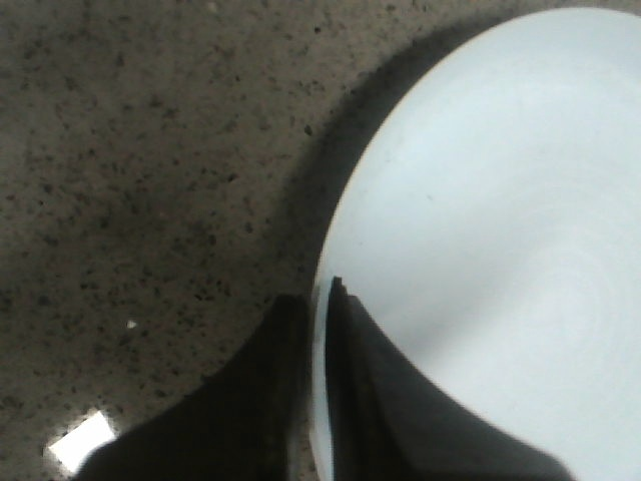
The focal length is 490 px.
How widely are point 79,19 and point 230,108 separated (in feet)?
0.14

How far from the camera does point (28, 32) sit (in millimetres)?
124

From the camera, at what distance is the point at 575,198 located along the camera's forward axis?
166 millimetres

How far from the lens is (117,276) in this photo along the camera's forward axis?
0.13m

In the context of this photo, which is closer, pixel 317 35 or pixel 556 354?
pixel 317 35

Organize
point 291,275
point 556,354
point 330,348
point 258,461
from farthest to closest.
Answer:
1. point 556,354
2. point 291,275
3. point 330,348
4. point 258,461

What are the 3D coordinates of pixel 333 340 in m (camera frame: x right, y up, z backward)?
(0.003, -0.029, -0.116)

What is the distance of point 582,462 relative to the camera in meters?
0.17

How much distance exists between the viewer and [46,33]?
0.12 m

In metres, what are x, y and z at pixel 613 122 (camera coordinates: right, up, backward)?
(0.099, 0.032, -0.167)

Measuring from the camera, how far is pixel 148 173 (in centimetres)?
13.1

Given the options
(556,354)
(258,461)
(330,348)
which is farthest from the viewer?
(556,354)

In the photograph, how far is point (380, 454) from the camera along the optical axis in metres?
0.07

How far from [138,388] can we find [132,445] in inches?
3.02

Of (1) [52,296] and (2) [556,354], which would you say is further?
(2) [556,354]

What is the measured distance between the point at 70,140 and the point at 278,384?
0.284ft

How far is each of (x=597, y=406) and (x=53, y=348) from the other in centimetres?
17.2

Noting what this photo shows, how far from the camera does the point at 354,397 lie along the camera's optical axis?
89 millimetres

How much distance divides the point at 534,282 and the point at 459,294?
0.093 feet

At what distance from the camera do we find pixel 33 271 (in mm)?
124

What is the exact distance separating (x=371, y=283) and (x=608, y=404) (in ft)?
0.33

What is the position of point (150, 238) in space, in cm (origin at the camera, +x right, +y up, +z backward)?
(-4.5, -0.6, -13.1)
